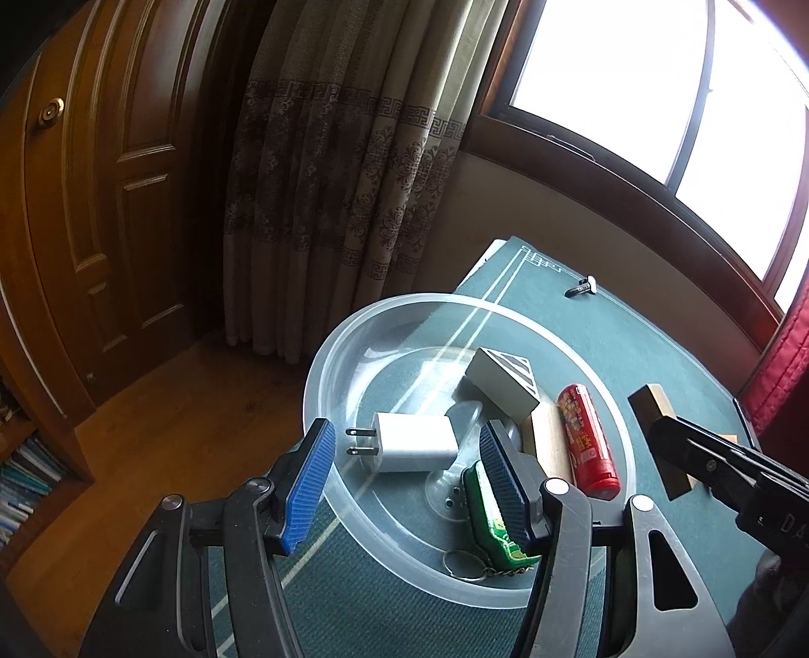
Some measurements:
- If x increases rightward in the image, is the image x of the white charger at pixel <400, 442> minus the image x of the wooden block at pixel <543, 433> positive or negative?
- negative
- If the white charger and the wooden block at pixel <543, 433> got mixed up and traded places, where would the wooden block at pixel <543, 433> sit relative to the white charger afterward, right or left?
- left
